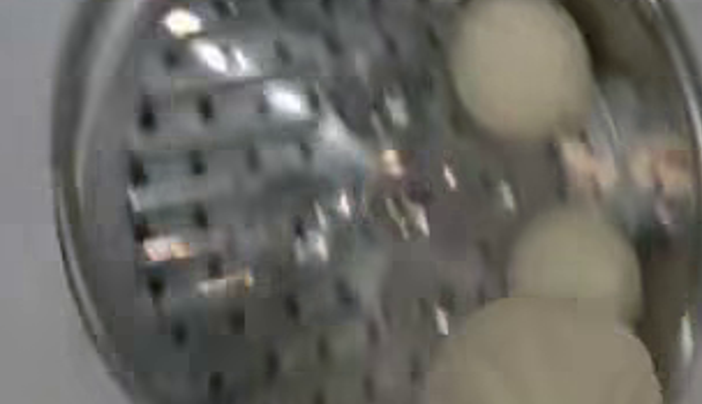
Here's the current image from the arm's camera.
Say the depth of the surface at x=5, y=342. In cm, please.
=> 46.2cm from the camera.
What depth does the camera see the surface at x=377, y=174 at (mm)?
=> Roughly 383mm from the viewpoint.
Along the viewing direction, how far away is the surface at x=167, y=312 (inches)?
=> 13.5in.
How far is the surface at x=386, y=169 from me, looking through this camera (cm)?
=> Estimated at 38.5cm.
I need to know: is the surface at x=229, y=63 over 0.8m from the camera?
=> Nope
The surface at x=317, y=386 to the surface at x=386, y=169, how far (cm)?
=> Somewhere around 11.1cm.
